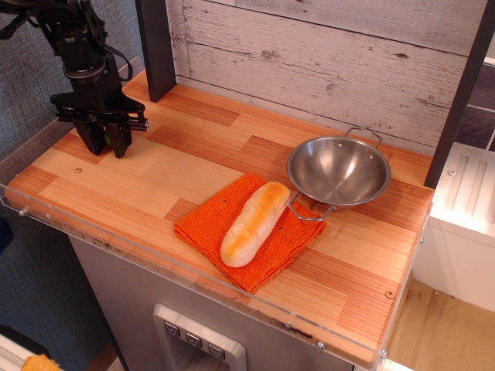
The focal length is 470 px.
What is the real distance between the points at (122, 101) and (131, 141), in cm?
5.8
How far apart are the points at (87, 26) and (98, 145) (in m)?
0.141
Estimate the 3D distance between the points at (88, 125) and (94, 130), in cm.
1.8
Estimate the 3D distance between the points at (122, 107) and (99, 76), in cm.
3.8
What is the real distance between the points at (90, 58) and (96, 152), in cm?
12.4
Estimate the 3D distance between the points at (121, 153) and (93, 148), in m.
0.033
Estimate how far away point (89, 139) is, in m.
0.506
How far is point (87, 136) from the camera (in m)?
0.503
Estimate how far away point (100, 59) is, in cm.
45.4
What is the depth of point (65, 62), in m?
0.433
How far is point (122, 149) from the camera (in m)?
0.508
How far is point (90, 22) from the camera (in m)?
0.408
